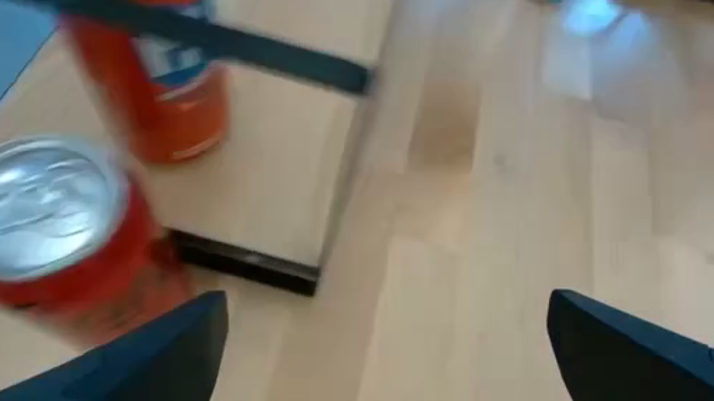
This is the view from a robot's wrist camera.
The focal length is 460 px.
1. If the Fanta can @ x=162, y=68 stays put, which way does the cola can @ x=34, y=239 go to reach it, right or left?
Right
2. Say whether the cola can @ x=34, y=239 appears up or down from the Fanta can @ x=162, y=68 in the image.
Down
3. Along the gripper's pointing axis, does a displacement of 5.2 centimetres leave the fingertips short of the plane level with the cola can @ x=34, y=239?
No
